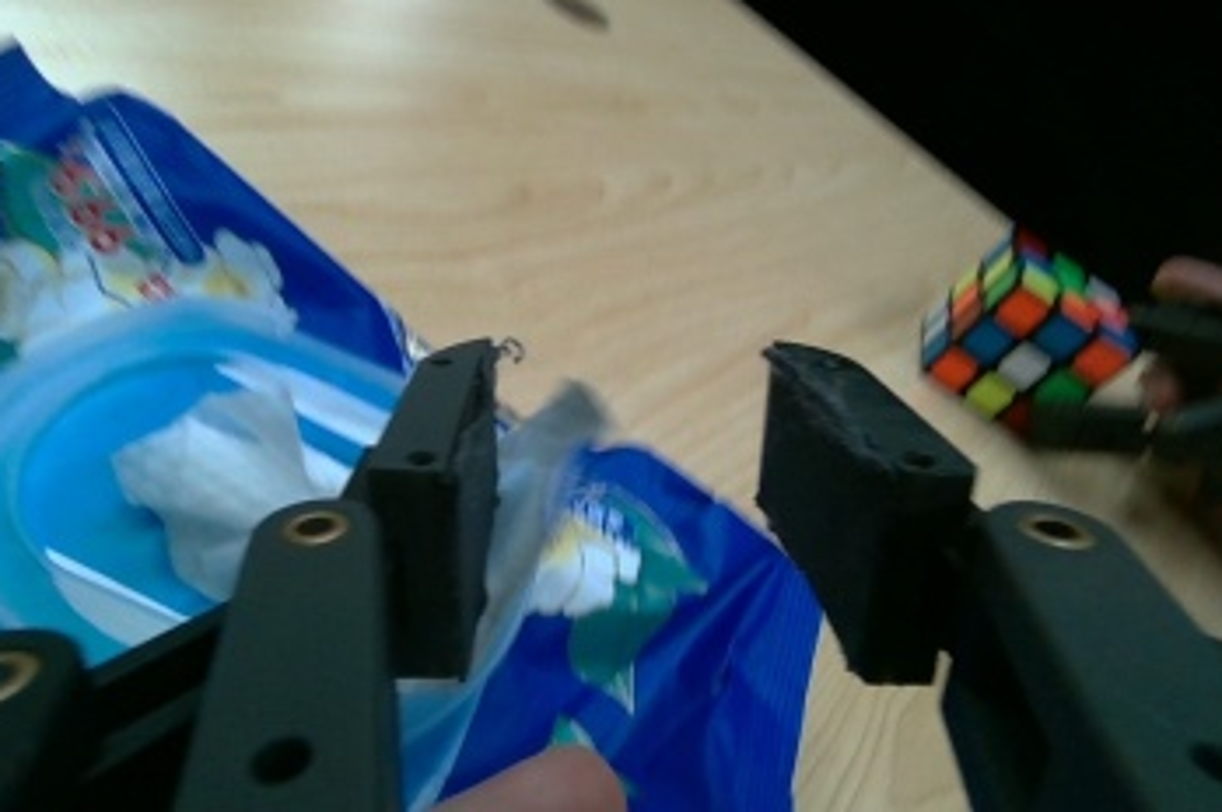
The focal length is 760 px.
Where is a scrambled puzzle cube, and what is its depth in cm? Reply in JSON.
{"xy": [1027, 337], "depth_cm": 30.7}
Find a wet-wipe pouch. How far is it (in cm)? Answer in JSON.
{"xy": [78, 302], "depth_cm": 13.1}
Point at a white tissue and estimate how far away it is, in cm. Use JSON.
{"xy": [215, 470], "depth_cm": 11.5}
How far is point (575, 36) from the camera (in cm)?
43.3
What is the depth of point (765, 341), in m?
0.30
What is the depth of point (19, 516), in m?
0.12
